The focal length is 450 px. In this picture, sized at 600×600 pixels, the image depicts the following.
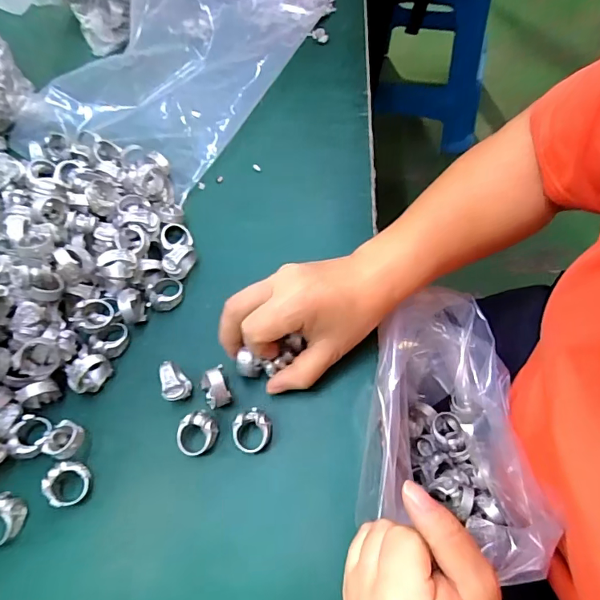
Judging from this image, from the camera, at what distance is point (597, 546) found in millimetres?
220

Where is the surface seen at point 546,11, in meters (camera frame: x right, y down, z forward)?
(0.780, -0.908, 1.397)

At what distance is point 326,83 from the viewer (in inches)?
18.34

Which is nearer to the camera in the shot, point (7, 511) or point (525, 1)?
point (7, 511)

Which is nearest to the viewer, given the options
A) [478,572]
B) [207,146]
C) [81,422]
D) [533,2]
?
[478,572]

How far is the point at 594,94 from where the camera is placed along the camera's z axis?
254 millimetres

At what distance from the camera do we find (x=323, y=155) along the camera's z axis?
1.427 ft

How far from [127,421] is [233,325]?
11.3 centimetres

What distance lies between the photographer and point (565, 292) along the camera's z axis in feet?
0.888

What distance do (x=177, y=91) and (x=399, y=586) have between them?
0.458m

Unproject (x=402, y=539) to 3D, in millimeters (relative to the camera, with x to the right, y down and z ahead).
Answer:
(52, 120, 222)

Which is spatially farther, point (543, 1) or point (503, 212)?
point (543, 1)

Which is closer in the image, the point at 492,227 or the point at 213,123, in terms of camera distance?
the point at 492,227

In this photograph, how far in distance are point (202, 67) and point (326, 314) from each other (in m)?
0.336

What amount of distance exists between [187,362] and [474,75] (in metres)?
1.170

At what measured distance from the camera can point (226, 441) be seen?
1.041ft

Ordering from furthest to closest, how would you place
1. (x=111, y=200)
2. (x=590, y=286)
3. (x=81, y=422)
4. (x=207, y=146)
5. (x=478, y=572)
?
1. (x=207, y=146)
2. (x=111, y=200)
3. (x=81, y=422)
4. (x=590, y=286)
5. (x=478, y=572)

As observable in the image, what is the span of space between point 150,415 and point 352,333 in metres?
0.161

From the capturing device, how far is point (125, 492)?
1.029 ft

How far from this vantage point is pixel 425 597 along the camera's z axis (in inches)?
7.98

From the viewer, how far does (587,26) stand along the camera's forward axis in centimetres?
132.0

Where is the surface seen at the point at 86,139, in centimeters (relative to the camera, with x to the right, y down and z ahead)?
(-20.9, -15.8, 45.2)

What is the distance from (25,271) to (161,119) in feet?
0.698
